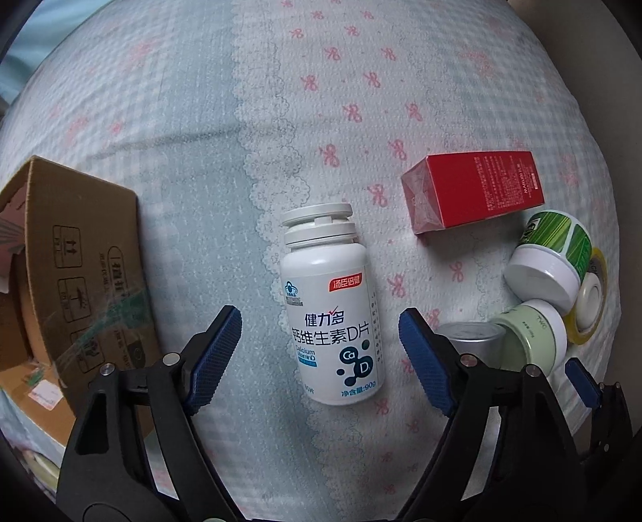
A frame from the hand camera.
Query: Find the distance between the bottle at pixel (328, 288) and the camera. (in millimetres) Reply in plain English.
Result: The bottle at pixel (328, 288) is at a depth of 109 millimetres.
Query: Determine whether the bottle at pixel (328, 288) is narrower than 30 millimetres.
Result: no
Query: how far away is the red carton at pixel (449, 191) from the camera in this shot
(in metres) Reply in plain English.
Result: From where the picture was taken, the red carton at pixel (449, 191) is about 0.117 metres away.
